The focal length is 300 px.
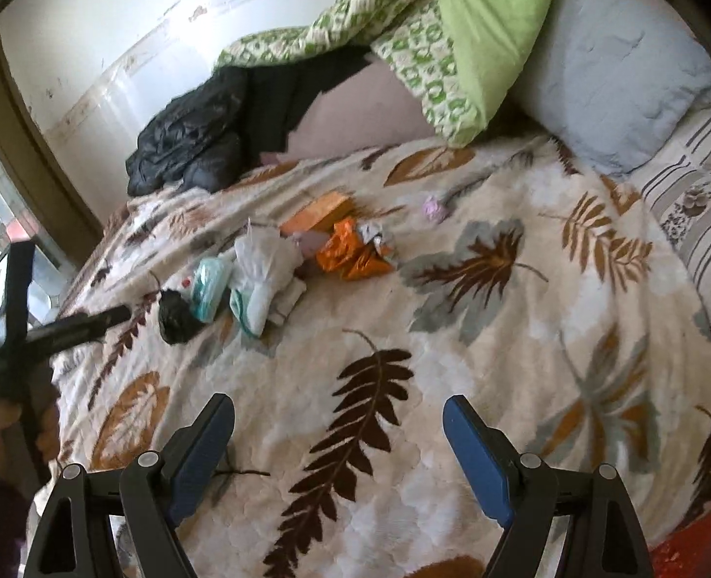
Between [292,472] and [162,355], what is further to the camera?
[162,355]

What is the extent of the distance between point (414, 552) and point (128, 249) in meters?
0.78

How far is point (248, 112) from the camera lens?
22.44 inches

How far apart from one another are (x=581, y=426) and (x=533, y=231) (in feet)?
0.70

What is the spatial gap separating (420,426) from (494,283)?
0.468 feet

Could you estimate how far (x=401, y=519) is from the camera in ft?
0.46

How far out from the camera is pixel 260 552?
5.58 inches

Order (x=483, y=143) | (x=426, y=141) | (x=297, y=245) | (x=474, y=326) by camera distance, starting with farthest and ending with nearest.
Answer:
(x=426, y=141), (x=483, y=143), (x=297, y=245), (x=474, y=326)

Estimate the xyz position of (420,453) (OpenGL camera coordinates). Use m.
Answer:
(0.042, -0.103, -0.168)

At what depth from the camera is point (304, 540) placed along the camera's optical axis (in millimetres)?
144

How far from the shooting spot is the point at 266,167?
2.006 feet

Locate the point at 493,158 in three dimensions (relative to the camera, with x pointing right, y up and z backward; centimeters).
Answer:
(22.2, 21.2, -41.6)

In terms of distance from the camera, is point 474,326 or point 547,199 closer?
point 474,326

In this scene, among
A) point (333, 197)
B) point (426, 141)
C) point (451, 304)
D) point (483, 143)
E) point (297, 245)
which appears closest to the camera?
point (451, 304)

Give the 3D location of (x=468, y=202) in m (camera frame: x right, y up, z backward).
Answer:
(0.137, 0.107, -0.339)

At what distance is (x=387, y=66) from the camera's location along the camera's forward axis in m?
0.49

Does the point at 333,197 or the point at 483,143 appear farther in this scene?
the point at 483,143

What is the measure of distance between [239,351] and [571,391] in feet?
0.96

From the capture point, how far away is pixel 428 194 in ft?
1.25

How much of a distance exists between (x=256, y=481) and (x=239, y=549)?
58mm

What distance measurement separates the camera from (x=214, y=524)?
0.16 metres

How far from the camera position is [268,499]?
0.545 ft

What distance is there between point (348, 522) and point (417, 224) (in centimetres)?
30.4
